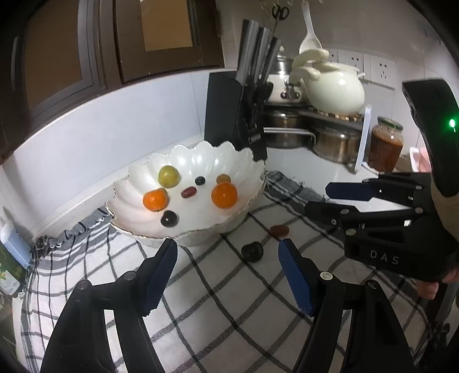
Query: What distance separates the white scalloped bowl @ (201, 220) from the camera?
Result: 28.7 centimeters from the camera.
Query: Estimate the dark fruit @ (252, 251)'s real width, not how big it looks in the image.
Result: About 2.8 centimeters.
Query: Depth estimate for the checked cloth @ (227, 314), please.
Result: Roughly 17.0 centimeters.
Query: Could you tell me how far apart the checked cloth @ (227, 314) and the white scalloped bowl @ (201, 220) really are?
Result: It's about 15.6 centimeters.
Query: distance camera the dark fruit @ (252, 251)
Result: About 21.5 centimeters.
